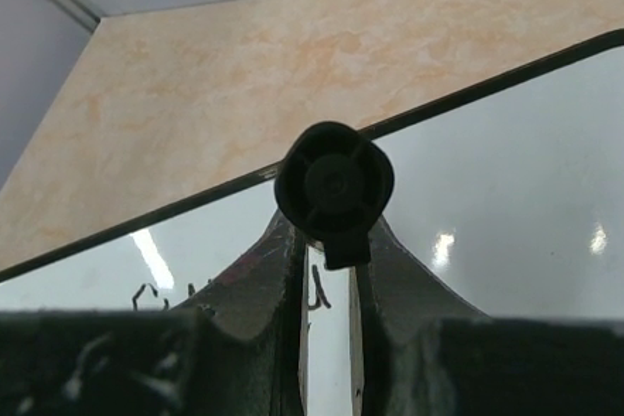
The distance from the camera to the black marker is 3.3 inches.
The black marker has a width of 0.7 inches.
